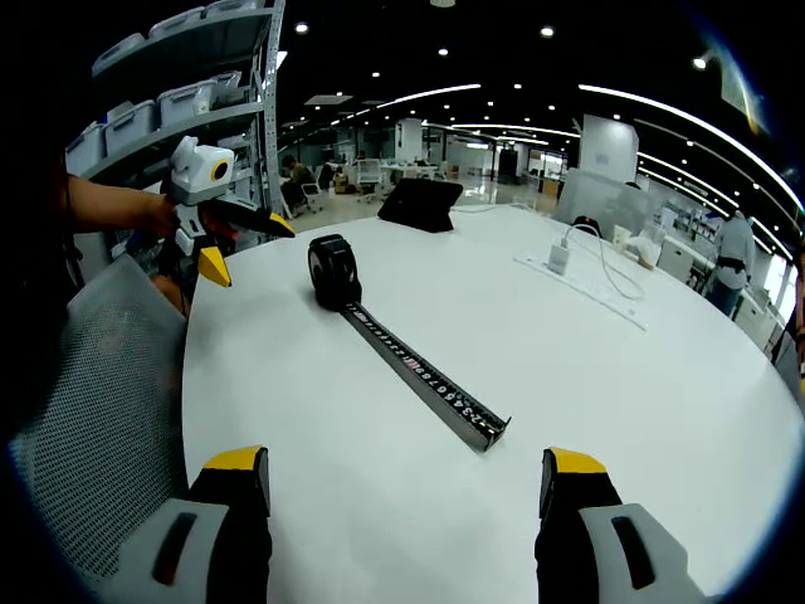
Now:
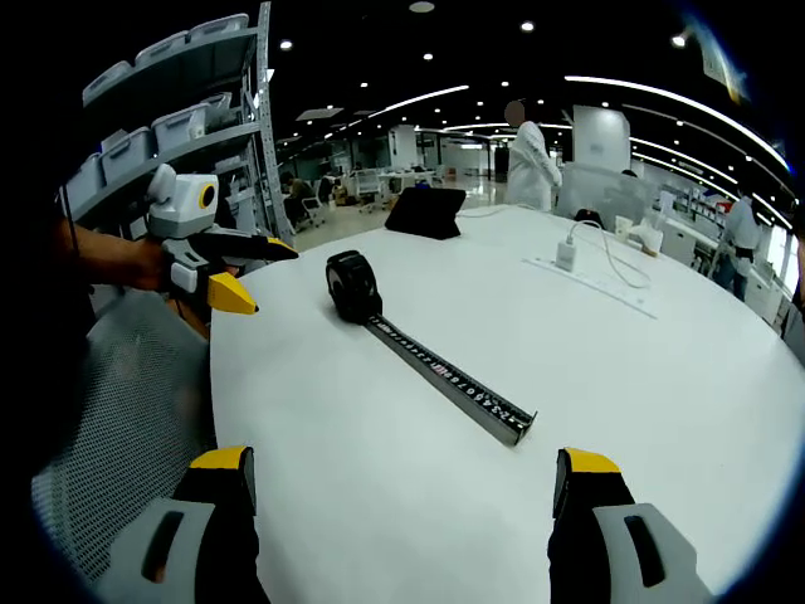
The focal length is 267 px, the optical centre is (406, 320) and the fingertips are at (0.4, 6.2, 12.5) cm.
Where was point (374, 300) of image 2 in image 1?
[353, 286]
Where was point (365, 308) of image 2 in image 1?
[343, 295]
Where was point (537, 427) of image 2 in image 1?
[509, 434]
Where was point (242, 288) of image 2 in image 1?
[224, 266]
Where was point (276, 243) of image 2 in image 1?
[276, 221]
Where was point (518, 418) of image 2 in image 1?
[490, 422]
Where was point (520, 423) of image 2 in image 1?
[491, 428]
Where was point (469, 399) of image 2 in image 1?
[439, 398]
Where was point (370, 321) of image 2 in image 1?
[347, 308]
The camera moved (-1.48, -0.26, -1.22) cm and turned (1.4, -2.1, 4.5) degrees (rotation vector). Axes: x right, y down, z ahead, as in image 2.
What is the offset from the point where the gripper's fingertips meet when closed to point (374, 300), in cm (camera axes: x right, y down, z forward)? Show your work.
Match in image 1: (353, 286)
Lens distortion: small
Corrected for the turn = (353, 286) rotated by (-1.4, 2.1, -4.5) degrees = (361, 297)
Parallax in x = 361 − 374 = -13 px
Pixels from centre = 361 − 406 = -45 px
Depth = (focal length × move right − pixels from centre × move ahead) ÷ parallax = (267 × (-1.48) − (-45) × (-1.22)) ÷ (-13) = (-395.16 − 54.9) ÷ (-13) = -450.06 ÷ (-13) = 34.6 cm
Right of the camera = (x − centre x) × depth ÷ focal length = (374 − 406) × 34.6 ÷ 267 = -4.1 cm
Down from the camera = (y − centre y) × depth ÷ focal length = (300 − 320) × 34.6 ÷ 267 = -2.6 cm
Offset = (right, down, depth) − fingertips = (-4.1, -2.6, 34.6) − (0.4, 6.2, 12.5) = (-4.5, -8.8, 22.1) cm
Between the fingers? no
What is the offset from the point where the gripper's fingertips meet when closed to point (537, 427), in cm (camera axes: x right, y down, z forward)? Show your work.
Match in image 1: (509, 434)
Lens distortion: too large to triangulate
Depth ≈ 19.4 cm
Right of the camera ≈ 11.2 cm
Down from the camera ≈ 9.0 cm
Offset = (right, down, depth) − fingertips = (11.2, 9.0, 19.4) − (0.4, 6.2, 12.5) = (10.8, 2.8, 6.9) cm
Between the fingers? no
